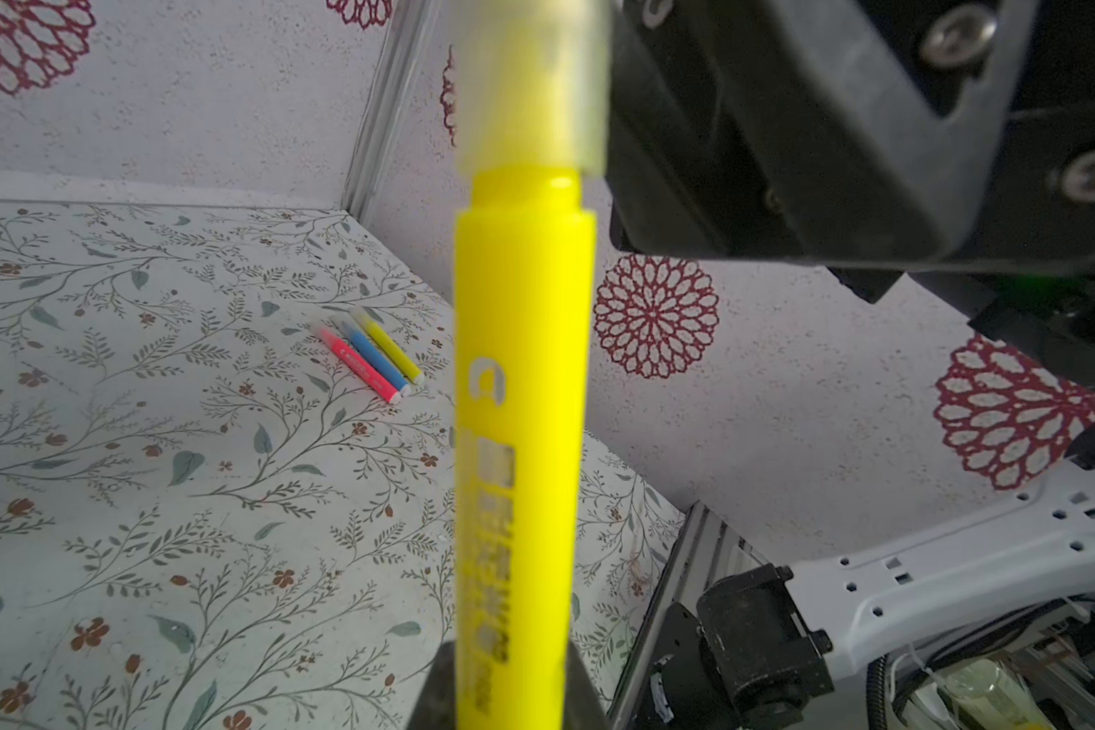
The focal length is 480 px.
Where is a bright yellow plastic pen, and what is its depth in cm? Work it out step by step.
Location: (501, 570)
Endpoints: (456, 394), (584, 398)
Apparent span = √((584 − 456)² + (398 − 394)²) = 128 px
Actual span ≈ 1.5 cm
Depth = focal length × actual span / apparent span = 480 × 1.5 / 128 = 5.6 cm
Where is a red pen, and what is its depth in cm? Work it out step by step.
Location: (330, 339)
Endpoints: (318, 327), (397, 401)
Apparent span = √((397 − 318)² + (401 − 327)²) = 108 px
Actual span ≈ 12.7 cm
Depth = focal length × actual span / apparent span = 480 × 12.7 / 108 = 56.4 cm
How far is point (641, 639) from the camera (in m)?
0.460
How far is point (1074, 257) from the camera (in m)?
0.066
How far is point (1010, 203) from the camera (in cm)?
6.9
